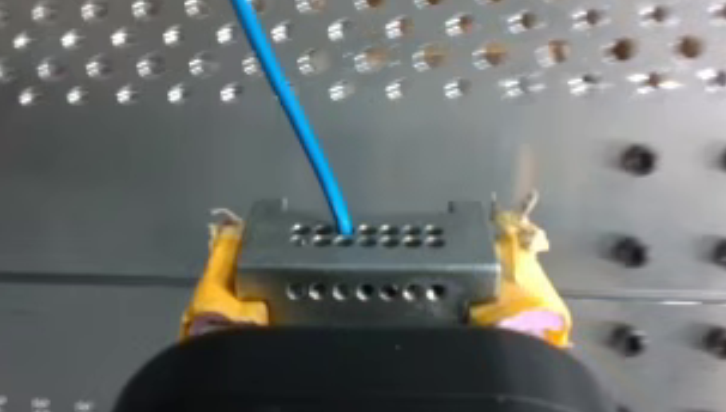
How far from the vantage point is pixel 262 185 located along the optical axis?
28.1cm

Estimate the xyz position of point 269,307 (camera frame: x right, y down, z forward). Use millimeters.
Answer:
(-16, 17, 123)

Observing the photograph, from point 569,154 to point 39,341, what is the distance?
235 mm

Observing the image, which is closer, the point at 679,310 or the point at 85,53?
the point at 679,310

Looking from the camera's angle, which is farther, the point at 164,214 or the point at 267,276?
the point at 164,214

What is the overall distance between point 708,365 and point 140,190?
22.5cm

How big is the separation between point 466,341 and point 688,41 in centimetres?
19.2

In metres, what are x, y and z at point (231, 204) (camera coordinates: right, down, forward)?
(-0.052, 0.000, 0.286)

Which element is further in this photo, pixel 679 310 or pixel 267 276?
pixel 679 310

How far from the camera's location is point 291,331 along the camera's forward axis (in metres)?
0.090

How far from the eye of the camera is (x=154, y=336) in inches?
11.93

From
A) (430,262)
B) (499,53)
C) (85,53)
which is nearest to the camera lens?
(430,262)

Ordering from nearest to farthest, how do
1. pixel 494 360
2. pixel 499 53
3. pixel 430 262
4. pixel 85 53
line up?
1. pixel 494 360
2. pixel 430 262
3. pixel 499 53
4. pixel 85 53

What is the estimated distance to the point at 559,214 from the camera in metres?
0.258

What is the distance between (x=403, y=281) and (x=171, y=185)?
19.1 centimetres

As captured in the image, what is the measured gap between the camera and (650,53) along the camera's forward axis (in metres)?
0.242

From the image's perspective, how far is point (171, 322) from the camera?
30.0cm

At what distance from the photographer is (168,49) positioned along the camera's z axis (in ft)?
0.920

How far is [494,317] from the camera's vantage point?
116 millimetres

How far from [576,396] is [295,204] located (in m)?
0.205

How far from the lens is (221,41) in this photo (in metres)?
0.275

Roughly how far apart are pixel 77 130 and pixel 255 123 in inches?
2.98

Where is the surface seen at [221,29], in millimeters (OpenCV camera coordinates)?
(-53, -66, 275)
